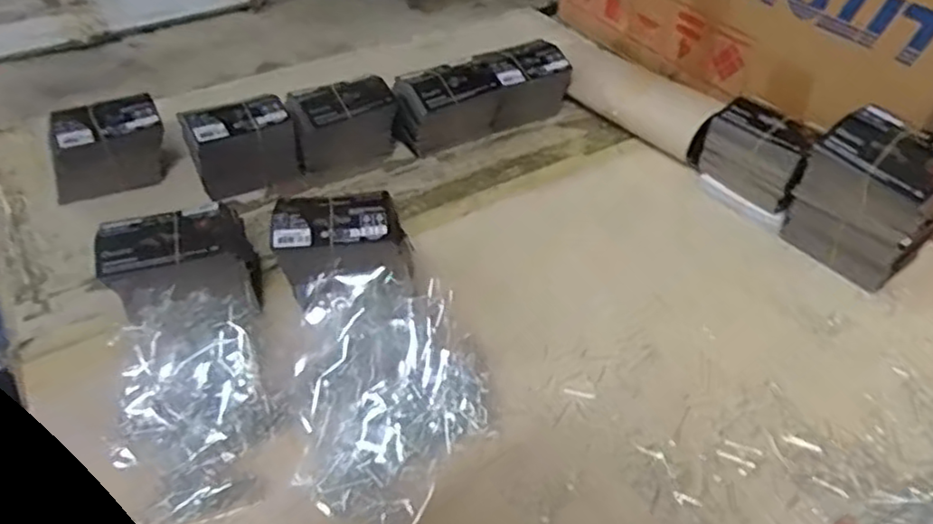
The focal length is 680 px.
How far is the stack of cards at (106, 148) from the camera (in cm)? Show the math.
Edges: (51, 157), (163, 133)
Physical size ≈ 12.0 cm
Apparent size = √((163 - 51)² + (157 - 133)²) = 115 px
Depth = focal length × physical size / apparent size = 680 × 12.0 / 115 = 71.0 cm
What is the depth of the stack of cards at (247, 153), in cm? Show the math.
Edges: (191, 157), (295, 132)
Physical size ≈ 11.3 cm
Apparent size = √((295 - 191)² + (157 - 132)²) = 107 px
Depth = focal length × physical size / apparent size = 680 × 11.3 / 107 = 71.8 cm
